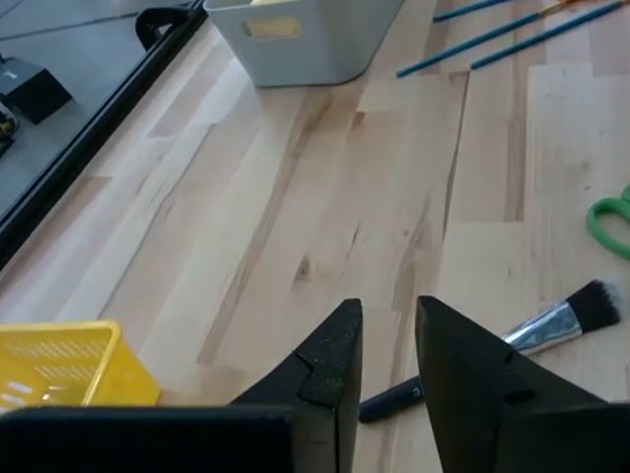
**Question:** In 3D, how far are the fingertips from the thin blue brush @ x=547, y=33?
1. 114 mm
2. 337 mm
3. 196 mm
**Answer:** 2

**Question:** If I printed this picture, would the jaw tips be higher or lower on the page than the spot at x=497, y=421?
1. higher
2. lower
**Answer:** 1

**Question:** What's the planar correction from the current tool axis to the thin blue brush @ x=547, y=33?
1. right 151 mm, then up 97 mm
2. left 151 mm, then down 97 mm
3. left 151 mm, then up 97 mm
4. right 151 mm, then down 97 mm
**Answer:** 1

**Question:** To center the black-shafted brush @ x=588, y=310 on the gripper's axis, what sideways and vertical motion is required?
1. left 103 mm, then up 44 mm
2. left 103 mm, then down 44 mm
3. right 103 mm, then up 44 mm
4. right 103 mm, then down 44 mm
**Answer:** 4

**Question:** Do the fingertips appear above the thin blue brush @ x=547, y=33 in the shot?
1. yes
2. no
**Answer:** 2

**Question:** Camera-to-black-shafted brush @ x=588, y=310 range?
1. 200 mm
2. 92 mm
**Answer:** 1

